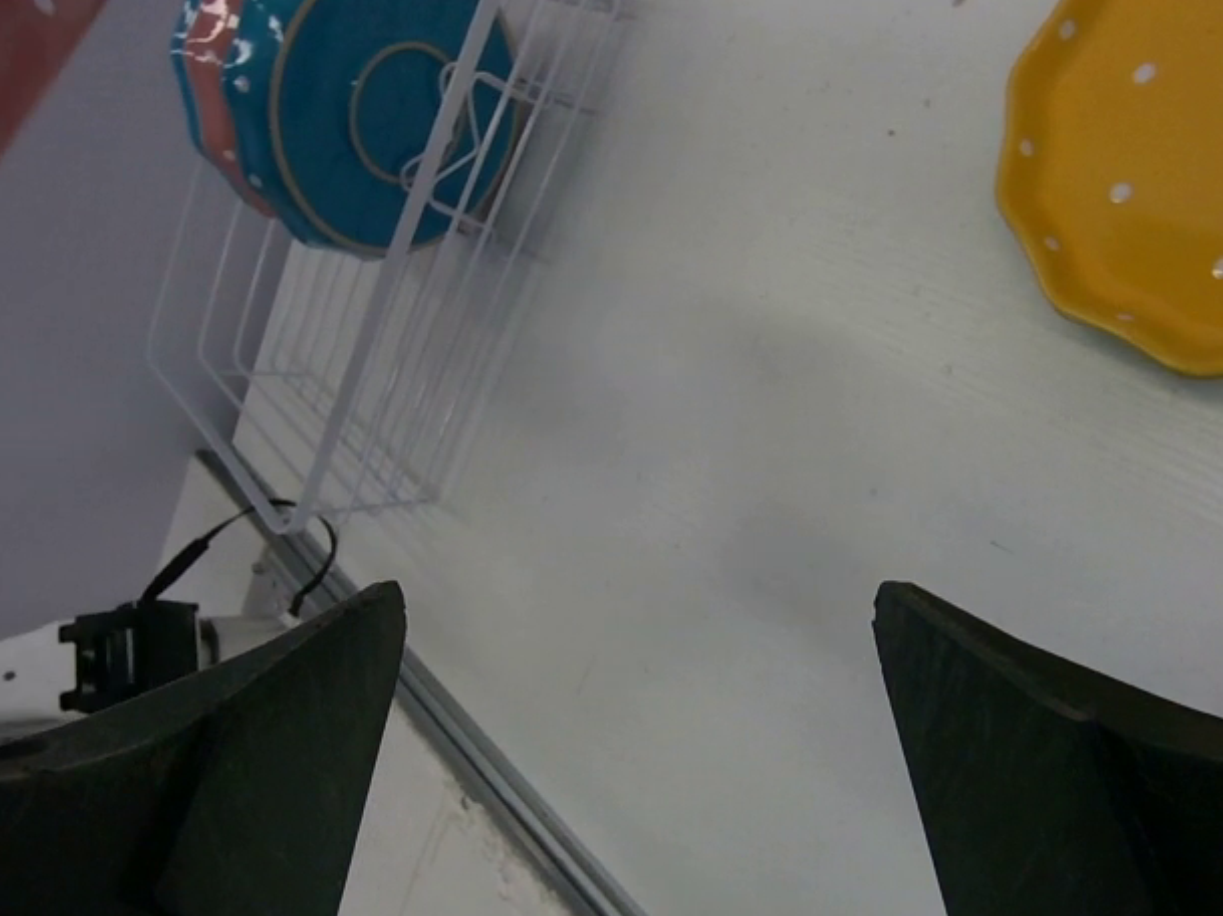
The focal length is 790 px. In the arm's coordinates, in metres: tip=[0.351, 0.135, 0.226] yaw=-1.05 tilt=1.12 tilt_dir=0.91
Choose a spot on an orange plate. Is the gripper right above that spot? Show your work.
Orange plate: at (1139, 171)
Where the gripper would land: (989, 591)
Offset right in the image ≈ 0.072 m
Offset up in the image ≈ 0.154 m
Image right, in the arm's axes = (cos(yaw), sin(yaw)) = (cos(-1.05), sin(-1.05)) = (0.498, -0.867)
Image up, in the arm's axes = (-sin(yaw), cos(yaw)) = (0.867, 0.498)
Move = offset right · image right + offset up · image up = 0.072 · (0.498, -0.867) + 0.154 · (0.867, 0.498) = (0.169, 0.014) m
Goal = tip + move = (0.351, 0.135) + (0.169, 0.014) = (0.520, 0.149) m
Length of the move = √(0.169² + 0.014²) = 0.170 m
Lined up (within 0.02 m)? 0.170 ≥ 0.02, so no
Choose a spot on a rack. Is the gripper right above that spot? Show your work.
Rack: at (352, 362)
Where the gripper would land: (989, 591)
Offset right in the image ≈ -0.331 m
Offset up in the image ≈ 0.142 m
Image right, in the arm's axes = (cos(yaw), sin(yaw)) = (cos(-1.05), sin(-1.05)) = (0.498, -0.867)
Image up, in the arm's axes = (-sin(yaw), cos(yaw)) = (0.867, 0.498)
Move = offset right · image right + offset up · image up = -0.331 · (0.498, -0.867) + 0.142 · (0.867, 0.498) = (-0.042, 0.358) m
Goal = tip + move = (0.351, 0.135) + (-0.042, 0.358) = (0.309, 0.493) m
Length of the move = √((-0.042)² + 0.358²) = 0.360 m
Lined up (within 0.02 m)? 0.360 ≥ 0.02, so no
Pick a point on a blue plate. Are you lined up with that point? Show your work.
Blue plate: at (336, 105)
Where the gripper would land: (989, 591)
Offset right in the image ≈ -0.284 m
Offset up in the image ≈ 0.269 m
Image right, in the arm's axes = (cos(yaw), sin(yaw)) = (cos(-1.05), sin(-1.05)) = (0.498, -0.867)
Image up, in the arm's axes = (-sin(yaw), cos(yaw)) = (0.867, 0.498)
Move = offset right · image right + offset up · image up = -0.284 · (0.498, -0.867) + 0.269 · (0.867, 0.498) = (0.092, 0.380) m
Goal = tip + move = (0.351, 0.135) + (0.092, 0.380) = (0.443, 0.515) m
Length of the move = √(0.092² + 0.380²) = 0.391 m
Lined up (within 0.02 m)? 0.391 ≥ 0.02, so no
